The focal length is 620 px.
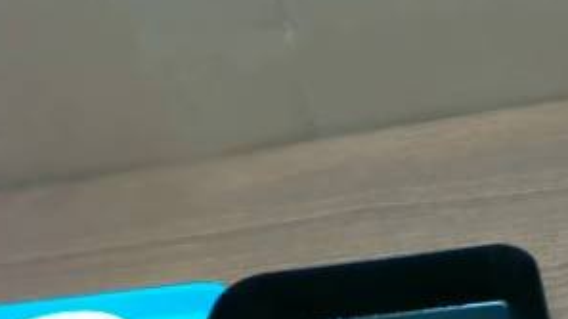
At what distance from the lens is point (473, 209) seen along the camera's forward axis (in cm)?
45.7

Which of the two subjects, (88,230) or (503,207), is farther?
(88,230)

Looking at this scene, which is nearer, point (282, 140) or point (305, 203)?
point (305, 203)

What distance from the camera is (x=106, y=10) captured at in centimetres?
63.6

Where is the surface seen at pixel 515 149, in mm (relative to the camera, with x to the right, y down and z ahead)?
(202, -8, 519)

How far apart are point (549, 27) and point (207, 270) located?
372 mm

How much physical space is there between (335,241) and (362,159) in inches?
5.31

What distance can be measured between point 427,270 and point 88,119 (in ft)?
1.541

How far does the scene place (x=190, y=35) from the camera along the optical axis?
62.9cm

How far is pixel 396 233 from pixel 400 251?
0.077 feet

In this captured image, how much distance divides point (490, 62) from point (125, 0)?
360mm

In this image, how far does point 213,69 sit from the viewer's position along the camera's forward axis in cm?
64.3

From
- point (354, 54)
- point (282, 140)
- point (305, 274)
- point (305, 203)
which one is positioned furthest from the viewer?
point (282, 140)

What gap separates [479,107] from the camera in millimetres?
600

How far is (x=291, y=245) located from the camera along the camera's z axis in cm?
48.7

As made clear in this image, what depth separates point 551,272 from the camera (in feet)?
1.211

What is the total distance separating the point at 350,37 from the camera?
59.3 centimetres

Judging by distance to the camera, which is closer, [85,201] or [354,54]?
[354,54]

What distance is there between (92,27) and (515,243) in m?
0.464

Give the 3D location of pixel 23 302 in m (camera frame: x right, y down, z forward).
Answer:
(-0.194, 0.108, 0.500)

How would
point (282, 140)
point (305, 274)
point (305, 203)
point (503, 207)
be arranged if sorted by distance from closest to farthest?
1. point (305, 274)
2. point (503, 207)
3. point (305, 203)
4. point (282, 140)

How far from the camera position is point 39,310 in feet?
1.600

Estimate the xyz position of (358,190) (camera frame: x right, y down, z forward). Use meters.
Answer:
(0.066, 0.026, 0.535)
